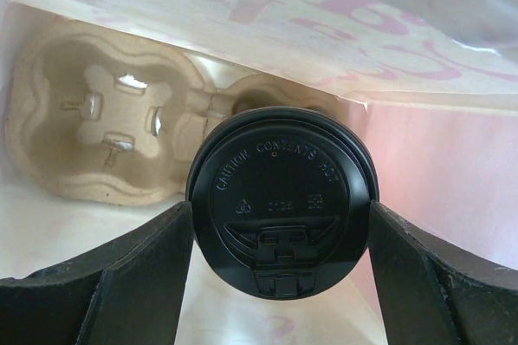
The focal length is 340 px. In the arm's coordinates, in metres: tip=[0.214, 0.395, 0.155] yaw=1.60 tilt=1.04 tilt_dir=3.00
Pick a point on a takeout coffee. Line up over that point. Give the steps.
Takeout coffee: pixel (281, 198)
Spot straight below the gripper: (280, 210)
Offset right in the picture ≈ -0.002 m
Offset up in the picture ≈ 0.005 m
Picture right, in the arm's axes = (cos(yaw), sin(yaw)) = (cos(1.60), sin(1.60)) = (-0.029, 1.000)
Picture up, in the arm's axes = (-sin(yaw), cos(yaw)) = (-1.000, -0.029)
Move = offset right · picture right + offset up · picture up = -0.002 · (-0.029, 1.000) + 0.005 · (-1.000, -0.029) = (-0.005, -0.002) m
Goal = tip + move = (0.214, 0.395) + (-0.005, -0.002) = (0.209, 0.393) m
Length of the move = √((-0.005)² + (-0.002)²) = 0.005 m
Lined up to begin with (within 0.02 m)? 0.005 < 0.02, so yes
